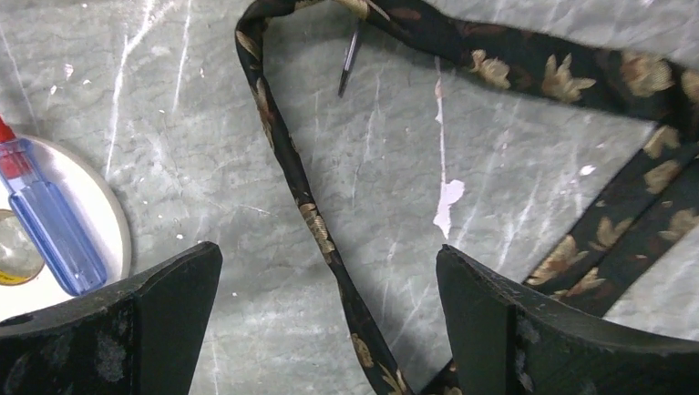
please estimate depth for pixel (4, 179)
~18.0 cm
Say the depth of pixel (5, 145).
~17.9 cm
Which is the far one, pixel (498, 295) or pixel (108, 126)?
pixel (108, 126)
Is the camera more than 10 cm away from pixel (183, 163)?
yes
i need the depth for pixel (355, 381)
~23.6 cm
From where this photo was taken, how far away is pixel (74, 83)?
~20.0 cm
